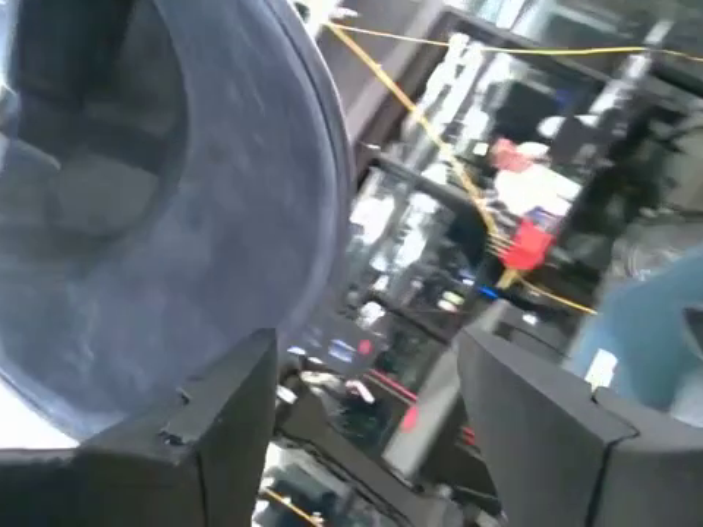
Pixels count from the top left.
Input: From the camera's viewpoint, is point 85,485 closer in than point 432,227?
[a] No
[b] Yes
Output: [b] Yes
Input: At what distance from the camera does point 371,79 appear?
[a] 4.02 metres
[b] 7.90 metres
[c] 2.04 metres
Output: [a] 4.02 metres
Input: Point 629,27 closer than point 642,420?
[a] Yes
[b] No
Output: [b] No
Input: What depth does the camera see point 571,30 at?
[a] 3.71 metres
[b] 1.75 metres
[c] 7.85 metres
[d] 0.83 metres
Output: [a] 3.71 metres
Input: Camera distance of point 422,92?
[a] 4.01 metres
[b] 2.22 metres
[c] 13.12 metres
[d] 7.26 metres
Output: [a] 4.01 metres
